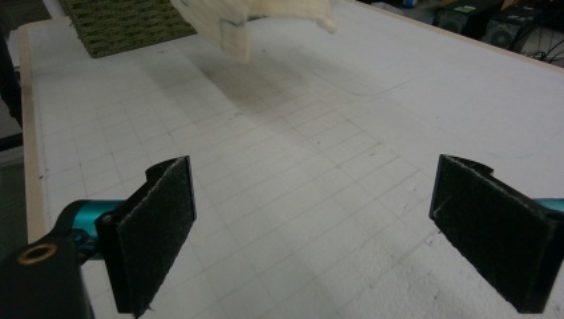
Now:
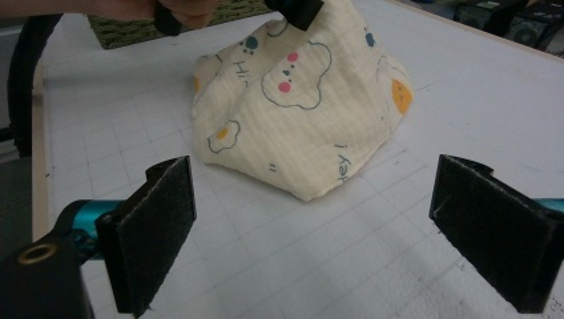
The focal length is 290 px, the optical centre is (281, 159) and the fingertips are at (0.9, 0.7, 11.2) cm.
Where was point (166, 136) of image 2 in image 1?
[156, 137]
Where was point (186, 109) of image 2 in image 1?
[174, 112]
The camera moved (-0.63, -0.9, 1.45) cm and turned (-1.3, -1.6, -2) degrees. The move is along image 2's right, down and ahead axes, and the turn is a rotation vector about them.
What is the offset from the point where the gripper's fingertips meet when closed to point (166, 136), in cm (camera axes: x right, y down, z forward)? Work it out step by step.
In image 1: (156, 137)
Lens distortion: small, but there's too little parallax to triangulate reliably
Depth ≈ 23.9 cm
Right of the camera = (x − centre x) × depth / focal length = (166 − 281) × 23.9 / 290 = -9.5 cm
Down from the camera = (y − centre y) × depth / focal length = (136 − 159) × 23.9 / 290 = -1.9 cm
Offset = (right, down, depth) − fingertips = (-9.5, -1.9, 23.9) − (0.9, 0.7, 11.2) = (-10.4, -2.6, 12.7) cm
Between the fingers? no
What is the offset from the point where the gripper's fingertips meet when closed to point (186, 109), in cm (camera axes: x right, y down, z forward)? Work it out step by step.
In image 1: (174, 112)
Lens distortion: small
Without the rotation = (174, 112) rotated by (1.3, 1.6, 2) degrees = (184, 102)
Disparity in y = 102 − 109 = -7 px, too small to triangulate
Depth ≈ 26.5 cm
Right of the camera = (x − centre x) × depth / focal length = (186 − 281) × 26.5 / 290 = -8.7 cm
Down from the camera = (y − centre y) × depth / focal length = (109 − 159) × 26.5 / 290 = -4.6 cm
Offset = (right, down, depth) − fingertips = (-8.7, -4.6, 26.5) − (0.9, 0.7, 11.2) = (-9.6, -5.3, 15.3) cm
Between the fingers? no
